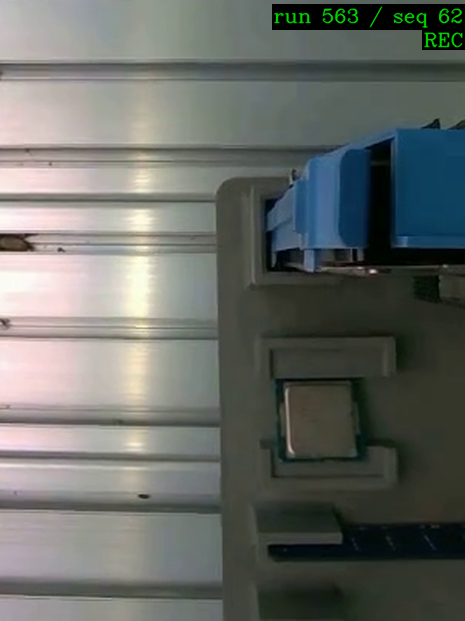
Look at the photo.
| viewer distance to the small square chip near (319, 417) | 27.0 cm. |
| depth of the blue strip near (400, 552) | 26.4 cm. |
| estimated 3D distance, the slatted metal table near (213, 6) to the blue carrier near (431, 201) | 21.0 cm. |
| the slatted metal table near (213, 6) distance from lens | 27.5 cm. |
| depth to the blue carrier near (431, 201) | 11.1 cm. |
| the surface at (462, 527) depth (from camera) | 27.8 cm. |
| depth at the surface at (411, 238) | 11.1 cm. |
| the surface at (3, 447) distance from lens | 28.7 cm. |
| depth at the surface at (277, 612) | 27.0 cm. |
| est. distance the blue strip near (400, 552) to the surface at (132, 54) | 24.8 cm. |
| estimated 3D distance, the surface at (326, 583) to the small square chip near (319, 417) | 7.5 cm. |
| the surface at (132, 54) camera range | 27.6 cm. |
